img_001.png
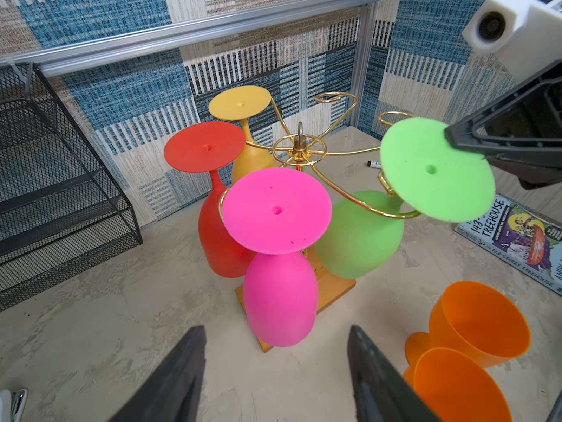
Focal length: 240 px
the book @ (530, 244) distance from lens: 504 mm
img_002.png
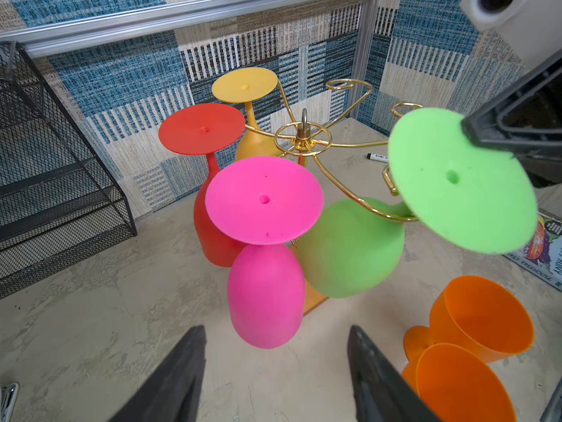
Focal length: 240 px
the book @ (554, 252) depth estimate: 481 mm
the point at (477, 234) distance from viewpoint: 102 mm
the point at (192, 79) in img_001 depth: 526 mm
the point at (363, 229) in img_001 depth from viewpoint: 229 mm
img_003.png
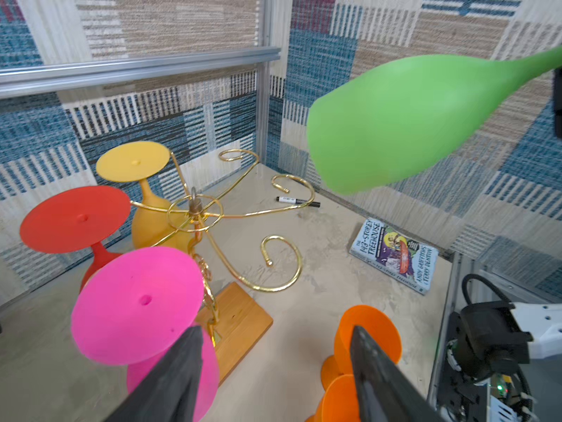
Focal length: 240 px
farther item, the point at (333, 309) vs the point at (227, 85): the point at (227, 85)
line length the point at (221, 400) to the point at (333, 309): 272 mm
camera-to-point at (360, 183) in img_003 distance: 174 mm
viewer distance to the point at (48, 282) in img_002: 502 mm
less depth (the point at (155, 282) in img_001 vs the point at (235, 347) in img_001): the point at (235, 347) in img_001
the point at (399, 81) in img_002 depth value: 728 mm
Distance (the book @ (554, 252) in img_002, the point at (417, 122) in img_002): 600 mm
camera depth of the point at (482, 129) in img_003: 540 mm
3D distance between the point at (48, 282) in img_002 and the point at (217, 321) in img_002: 397 mm
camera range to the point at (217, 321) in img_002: 439 mm
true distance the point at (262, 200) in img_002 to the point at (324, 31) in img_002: 702 mm
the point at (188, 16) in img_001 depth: 452 mm
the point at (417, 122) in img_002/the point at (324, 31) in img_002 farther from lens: the point at (324, 31) in img_002
